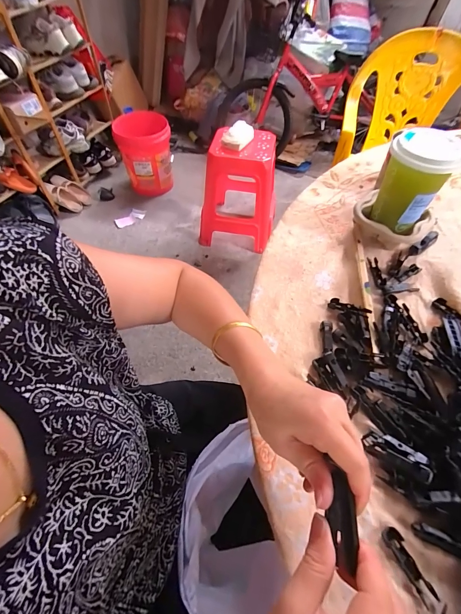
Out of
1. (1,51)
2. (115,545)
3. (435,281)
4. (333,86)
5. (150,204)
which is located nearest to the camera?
(115,545)

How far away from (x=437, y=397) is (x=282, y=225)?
1.098 ft

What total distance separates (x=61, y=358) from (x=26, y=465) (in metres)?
0.077

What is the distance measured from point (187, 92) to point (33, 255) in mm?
2169

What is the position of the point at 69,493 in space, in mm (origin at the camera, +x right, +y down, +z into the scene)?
(-135, 156, 249)

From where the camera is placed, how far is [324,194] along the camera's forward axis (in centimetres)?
56.1

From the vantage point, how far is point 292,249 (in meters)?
0.477

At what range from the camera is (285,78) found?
72.20 inches

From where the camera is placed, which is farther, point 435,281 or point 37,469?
point 435,281

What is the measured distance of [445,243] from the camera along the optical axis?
487 millimetres

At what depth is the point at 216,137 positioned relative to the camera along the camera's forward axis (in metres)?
1.240

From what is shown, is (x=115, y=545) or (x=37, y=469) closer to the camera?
(x=37, y=469)

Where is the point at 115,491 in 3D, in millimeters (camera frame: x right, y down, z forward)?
(-104, 169, 270)

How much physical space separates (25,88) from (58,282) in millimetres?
1573

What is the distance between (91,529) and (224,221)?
135.6 cm

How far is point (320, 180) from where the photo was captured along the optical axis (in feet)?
1.924

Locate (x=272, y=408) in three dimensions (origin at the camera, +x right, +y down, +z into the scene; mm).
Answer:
(34, 83, 241)

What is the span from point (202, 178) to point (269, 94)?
664mm

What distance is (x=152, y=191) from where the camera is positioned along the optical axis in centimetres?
169.2

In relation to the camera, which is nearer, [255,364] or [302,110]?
[255,364]

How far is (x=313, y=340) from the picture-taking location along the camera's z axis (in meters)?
0.386

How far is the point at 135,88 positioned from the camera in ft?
5.927

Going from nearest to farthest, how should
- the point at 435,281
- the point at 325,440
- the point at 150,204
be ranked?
the point at 325,440
the point at 435,281
the point at 150,204
